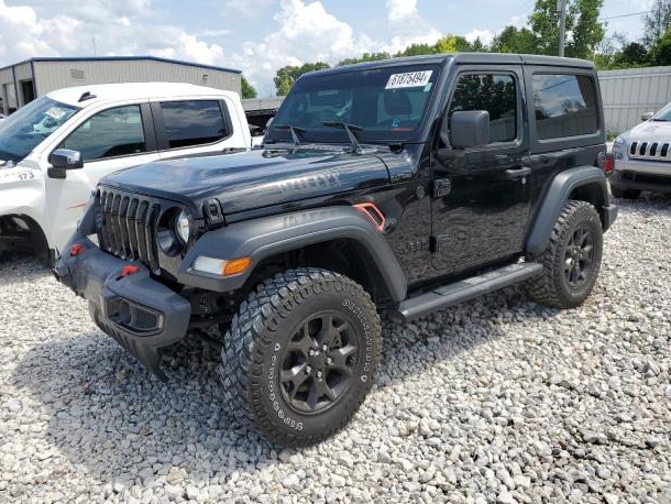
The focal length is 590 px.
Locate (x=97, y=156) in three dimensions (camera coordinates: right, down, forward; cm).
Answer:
(-234, -94, 579)

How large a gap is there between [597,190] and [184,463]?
12.5ft

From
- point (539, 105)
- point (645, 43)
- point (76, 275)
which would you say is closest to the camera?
point (76, 275)

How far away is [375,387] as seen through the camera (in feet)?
11.5

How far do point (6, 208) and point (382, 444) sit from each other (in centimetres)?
421

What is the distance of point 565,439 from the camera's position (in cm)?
297

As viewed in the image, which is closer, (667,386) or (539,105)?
(667,386)

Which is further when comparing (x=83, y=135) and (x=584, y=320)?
(x=83, y=135)

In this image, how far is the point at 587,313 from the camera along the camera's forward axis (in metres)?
4.55

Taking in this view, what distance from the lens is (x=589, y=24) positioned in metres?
47.0

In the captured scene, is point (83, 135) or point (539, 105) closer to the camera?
point (539, 105)

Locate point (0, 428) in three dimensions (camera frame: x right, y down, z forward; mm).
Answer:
(-1802, 950, 3176)

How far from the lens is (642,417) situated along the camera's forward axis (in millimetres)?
3136

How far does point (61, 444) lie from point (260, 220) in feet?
5.17

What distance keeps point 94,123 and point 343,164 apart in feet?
11.9

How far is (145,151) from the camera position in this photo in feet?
19.6

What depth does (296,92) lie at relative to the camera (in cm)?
436

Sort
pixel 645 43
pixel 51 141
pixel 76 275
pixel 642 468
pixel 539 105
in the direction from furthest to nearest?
pixel 645 43 → pixel 51 141 → pixel 539 105 → pixel 76 275 → pixel 642 468

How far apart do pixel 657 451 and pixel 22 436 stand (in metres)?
3.23

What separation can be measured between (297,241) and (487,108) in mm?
1799

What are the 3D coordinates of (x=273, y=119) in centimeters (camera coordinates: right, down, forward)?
(-47, -99, 440)

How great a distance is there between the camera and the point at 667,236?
6857 millimetres

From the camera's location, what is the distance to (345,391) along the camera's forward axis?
119 inches
